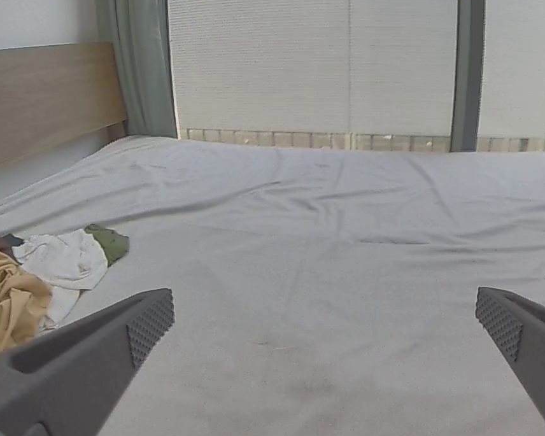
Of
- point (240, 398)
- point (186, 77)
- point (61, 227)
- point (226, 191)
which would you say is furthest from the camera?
point (186, 77)

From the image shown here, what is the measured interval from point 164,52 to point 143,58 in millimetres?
106

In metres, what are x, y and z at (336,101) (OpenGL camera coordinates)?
(0.277, 0.506, -1.370)

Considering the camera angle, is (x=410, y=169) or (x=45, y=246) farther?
(x=410, y=169)

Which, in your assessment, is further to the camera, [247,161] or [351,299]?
[247,161]

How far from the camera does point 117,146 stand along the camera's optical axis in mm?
1440

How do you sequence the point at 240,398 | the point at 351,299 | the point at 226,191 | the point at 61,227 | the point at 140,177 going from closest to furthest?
the point at 240,398
the point at 351,299
the point at 61,227
the point at 226,191
the point at 140,177

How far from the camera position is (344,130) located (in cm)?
141.7

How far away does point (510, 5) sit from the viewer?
0.896 meters

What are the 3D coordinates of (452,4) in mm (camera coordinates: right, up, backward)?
(748, 862, -1042)

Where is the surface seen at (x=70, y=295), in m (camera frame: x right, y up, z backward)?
(-0.386, -0.163, -0.608)

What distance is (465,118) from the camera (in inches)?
44.57

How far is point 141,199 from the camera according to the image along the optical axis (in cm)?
98.6

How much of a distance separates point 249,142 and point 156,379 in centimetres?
124.3

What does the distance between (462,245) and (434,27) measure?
0.996 meters

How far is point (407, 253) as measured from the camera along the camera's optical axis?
677 millimetres

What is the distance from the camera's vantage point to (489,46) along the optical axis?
3.290 feet

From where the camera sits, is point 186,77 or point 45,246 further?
point 186,77

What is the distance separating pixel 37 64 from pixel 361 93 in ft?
4.411

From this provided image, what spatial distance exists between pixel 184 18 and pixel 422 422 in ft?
5.517

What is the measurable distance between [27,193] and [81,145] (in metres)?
0.457

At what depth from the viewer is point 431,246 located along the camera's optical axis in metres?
0.686

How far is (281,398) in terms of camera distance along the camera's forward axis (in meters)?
0.438
